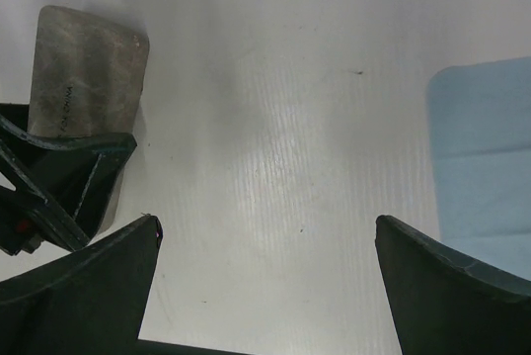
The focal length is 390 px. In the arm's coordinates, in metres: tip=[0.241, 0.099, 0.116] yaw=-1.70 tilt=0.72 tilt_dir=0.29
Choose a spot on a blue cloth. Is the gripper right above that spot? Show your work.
Blue cloth: pixel (509, 119)
Spot straight below the gripper: (323, 168)
Error right in the picture ≈ 0.101 m
Error up in the picture ≈ 0.034 m
Picture right, in the arm's axes = (cos(yaw), sin(yaw)) = (cos(-1.70), sin(-1.70)) = (-0.129, -0.992)
Picture up, in the arm's axes = (-sin(yaw), cos(yaw)) = (0.992, -0.129)
Move = error right × picture right + error up × picture up = 0.101 × (-0.129, -0.992) + 0.034 × (0.992, -0.129) = (0.021, -0.105) m
New position = tip + move = (0.241, 0.099) + (0.021, -0.105) = (0.262, -0.006) m
Distance to move = √(0.021² + (-0.105)²) = 0.107 m
Lined up (within 0.02 m)? 0.107 ≥ 0.02, so no
